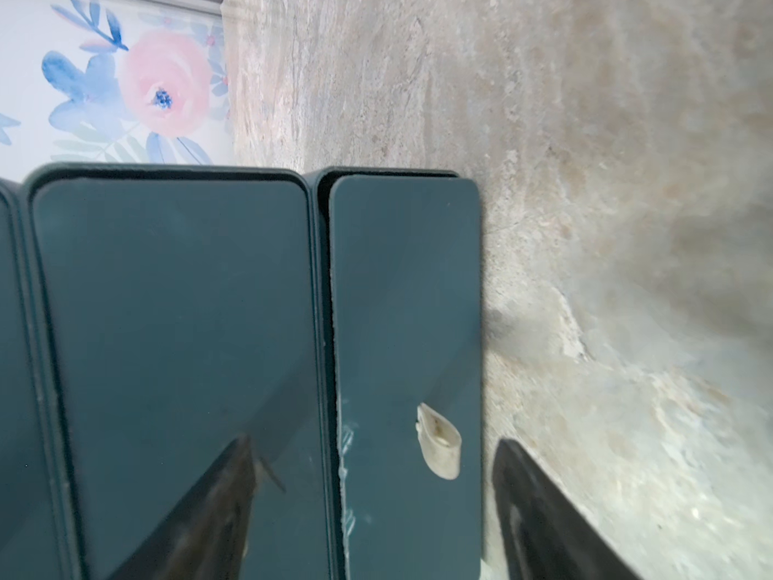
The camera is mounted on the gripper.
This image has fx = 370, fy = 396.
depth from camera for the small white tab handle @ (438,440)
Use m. 0.139 m
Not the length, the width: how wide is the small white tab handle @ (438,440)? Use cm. 1.6 cm
